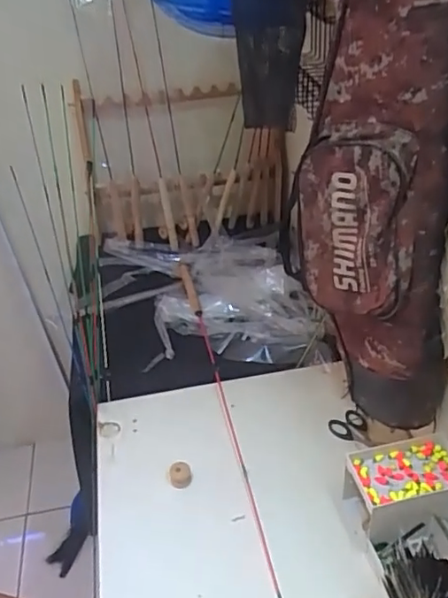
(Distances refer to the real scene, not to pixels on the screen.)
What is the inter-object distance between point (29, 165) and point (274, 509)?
3.031 feet

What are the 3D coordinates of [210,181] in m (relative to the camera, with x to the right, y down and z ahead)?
(-0.033, -0.283, 1.418)

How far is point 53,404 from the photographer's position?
171.9 cm

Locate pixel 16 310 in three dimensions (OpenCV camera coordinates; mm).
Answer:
(-553, 34, 1546)

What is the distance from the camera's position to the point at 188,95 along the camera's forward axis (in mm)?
1320

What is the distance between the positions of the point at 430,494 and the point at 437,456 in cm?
7.4

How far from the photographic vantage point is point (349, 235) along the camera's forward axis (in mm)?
686

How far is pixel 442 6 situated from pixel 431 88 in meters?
0.070

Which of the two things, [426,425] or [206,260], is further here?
[206,260]

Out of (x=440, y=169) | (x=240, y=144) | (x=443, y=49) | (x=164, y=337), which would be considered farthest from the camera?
(x=240, y=144)

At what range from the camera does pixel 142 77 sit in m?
1.238

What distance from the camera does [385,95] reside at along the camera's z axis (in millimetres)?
609

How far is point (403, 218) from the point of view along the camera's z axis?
0.632 meters

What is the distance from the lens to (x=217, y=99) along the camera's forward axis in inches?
51.60

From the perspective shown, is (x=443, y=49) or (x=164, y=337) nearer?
(x=443, y=49)

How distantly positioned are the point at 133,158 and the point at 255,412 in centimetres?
67.5

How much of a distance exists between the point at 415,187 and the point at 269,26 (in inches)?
16.70

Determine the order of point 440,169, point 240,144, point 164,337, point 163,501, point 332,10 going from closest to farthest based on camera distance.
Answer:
1. point 440,169
2. point 332,10
3. point 163,501
4. point 164,337
5. point 240,144

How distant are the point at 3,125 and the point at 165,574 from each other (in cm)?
100.6

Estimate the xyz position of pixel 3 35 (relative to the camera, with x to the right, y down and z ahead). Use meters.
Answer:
(-0.438, -0.520, 1.187)

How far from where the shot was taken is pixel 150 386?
102.7cm

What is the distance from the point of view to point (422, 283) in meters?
0.674
